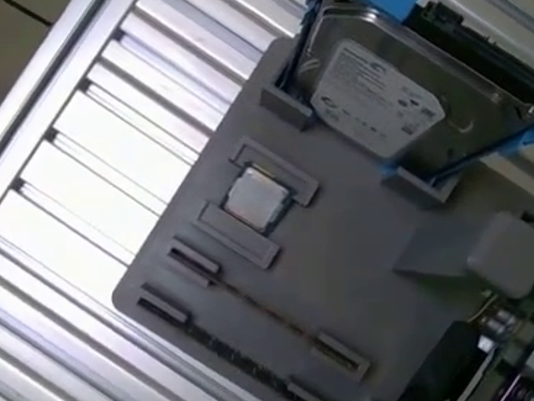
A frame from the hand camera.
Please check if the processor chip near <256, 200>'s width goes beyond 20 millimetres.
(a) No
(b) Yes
(b) Yes
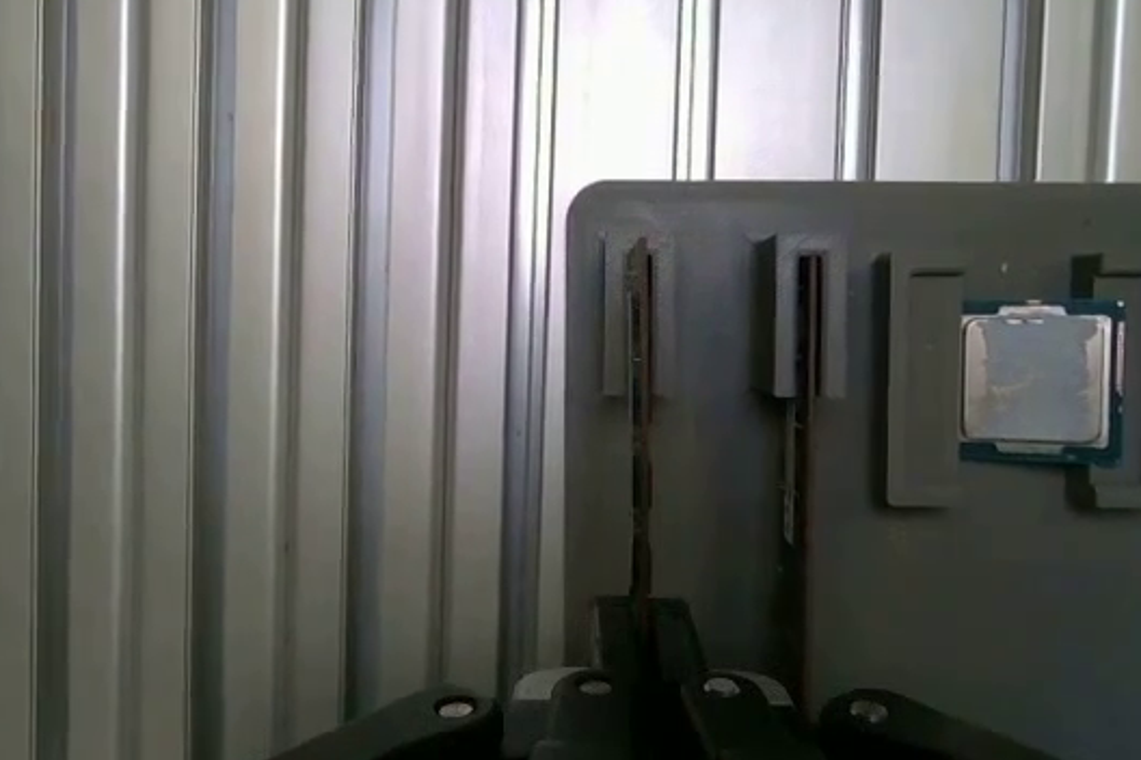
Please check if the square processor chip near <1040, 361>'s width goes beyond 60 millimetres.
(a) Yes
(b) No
(b) No
